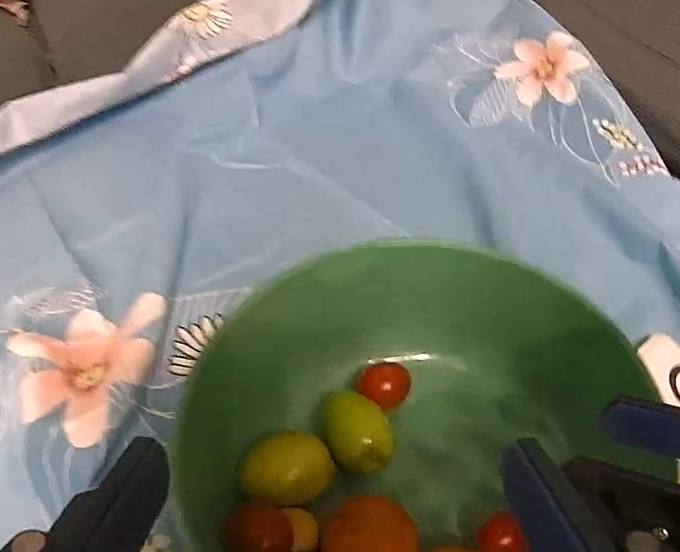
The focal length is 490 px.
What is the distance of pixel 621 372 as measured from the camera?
0.625ft

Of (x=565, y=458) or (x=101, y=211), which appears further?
(x=101, y=211)

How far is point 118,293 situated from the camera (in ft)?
0.981

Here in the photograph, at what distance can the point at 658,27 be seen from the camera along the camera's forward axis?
48.1 cm

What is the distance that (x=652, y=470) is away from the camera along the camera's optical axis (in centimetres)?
16.3

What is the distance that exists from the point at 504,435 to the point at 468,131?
35.3 centimetres

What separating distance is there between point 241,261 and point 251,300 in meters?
0.128

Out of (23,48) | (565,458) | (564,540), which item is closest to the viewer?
(564,540)

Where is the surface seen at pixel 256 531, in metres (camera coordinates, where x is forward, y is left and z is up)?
(0.179, 0.035, -0.105)

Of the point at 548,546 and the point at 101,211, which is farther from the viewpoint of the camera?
the point at 101,211

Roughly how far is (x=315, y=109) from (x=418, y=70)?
5.87 inches

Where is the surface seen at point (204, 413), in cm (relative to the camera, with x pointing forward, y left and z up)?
(18.6, 5.5, -5.5)

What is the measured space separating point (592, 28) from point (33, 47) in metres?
0.662

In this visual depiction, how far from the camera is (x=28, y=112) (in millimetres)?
398

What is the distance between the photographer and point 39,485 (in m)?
0.205

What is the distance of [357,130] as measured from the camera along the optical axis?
47.5cm

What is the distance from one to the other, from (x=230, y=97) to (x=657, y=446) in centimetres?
43.0

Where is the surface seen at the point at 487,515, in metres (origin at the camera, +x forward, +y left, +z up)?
(0.213, -0.074, -0.118)

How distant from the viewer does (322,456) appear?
0.212 metres

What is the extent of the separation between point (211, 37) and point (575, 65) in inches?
16.05

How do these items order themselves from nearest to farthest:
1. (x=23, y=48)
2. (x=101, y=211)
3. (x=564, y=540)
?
(x=564, y=540)
(x=101, y=211)
(x=23, y=48)

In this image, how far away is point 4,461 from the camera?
213 mm

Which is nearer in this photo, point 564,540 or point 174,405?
point 564,540
